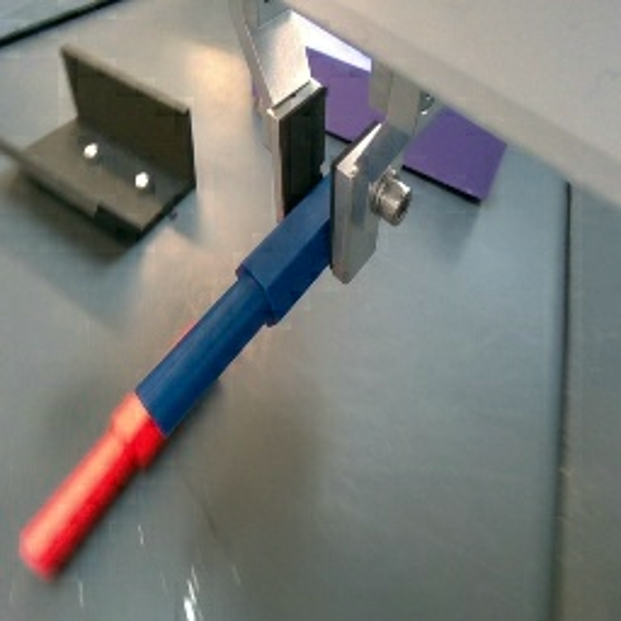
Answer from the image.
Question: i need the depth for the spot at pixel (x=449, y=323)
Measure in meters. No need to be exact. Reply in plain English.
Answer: The spot at pixel (x=449, y=323) has a depth from the camera of 0.25m.

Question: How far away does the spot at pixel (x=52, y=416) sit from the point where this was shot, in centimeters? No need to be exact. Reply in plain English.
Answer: Measured from the camera, the spot at pixel (x=52, y=416) is 19cm away.

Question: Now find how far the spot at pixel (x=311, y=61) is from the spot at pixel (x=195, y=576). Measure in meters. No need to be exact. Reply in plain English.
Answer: The Euclidean distance from the spot at pixel (x=195, y=576) to the spot at pixel (x=311, y=61) measures 0.30m.

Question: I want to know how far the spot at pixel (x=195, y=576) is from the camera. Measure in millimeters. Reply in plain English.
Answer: The spot at pixel (x=195, y=576) is at a depth of 158mm.

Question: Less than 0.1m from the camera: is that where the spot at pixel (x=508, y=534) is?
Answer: no

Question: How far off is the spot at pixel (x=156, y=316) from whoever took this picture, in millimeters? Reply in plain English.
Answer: The distance from the camera to the spot at pixel (x=156, y=316) is 226mm.

